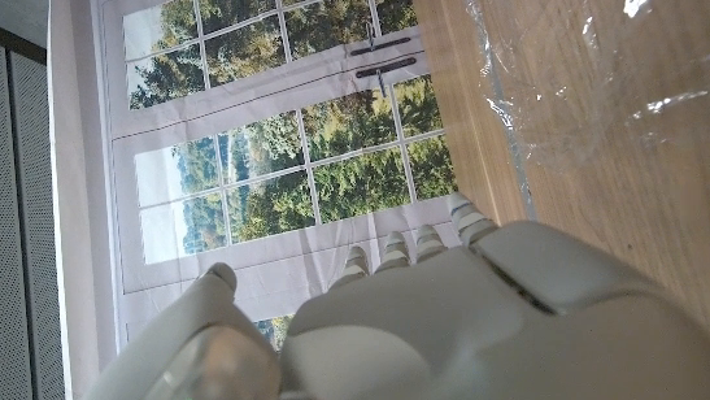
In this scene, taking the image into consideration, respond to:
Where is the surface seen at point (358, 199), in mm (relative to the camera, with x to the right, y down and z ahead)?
(6, -1, 587)

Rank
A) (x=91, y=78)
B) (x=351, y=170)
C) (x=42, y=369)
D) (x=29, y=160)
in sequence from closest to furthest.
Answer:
1. (x=351, y=170)
2. (x=91, y=78)
3. (x=42, y=369)
4. (x=29, y=160)

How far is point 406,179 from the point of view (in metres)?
0.582

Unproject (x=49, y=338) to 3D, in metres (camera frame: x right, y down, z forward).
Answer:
(-1.119, 0.466, 1.010)

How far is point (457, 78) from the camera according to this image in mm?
433

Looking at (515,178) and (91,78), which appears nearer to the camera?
(515,178)

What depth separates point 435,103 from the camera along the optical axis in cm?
58.6

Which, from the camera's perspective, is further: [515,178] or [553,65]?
[515,178]

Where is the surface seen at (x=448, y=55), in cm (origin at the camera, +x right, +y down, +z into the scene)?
(14.4, -20.6, 45.3)

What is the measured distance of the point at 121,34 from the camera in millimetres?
680

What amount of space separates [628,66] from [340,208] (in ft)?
1.539

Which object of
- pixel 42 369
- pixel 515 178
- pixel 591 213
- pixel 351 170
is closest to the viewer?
pixel 591 213

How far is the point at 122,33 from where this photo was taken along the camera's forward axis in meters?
0.680

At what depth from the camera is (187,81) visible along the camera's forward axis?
0.649m

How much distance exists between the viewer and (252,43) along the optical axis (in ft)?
2.090

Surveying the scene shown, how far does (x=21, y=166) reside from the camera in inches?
43.41

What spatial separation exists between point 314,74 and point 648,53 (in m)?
0.548

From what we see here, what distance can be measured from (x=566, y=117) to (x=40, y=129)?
5.871 feet

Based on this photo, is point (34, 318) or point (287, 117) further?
point (34, 318)

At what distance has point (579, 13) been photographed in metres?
0.185

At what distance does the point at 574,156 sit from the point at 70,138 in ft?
3.142

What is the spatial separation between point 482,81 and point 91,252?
0.835 metres

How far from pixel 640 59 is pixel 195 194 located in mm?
684
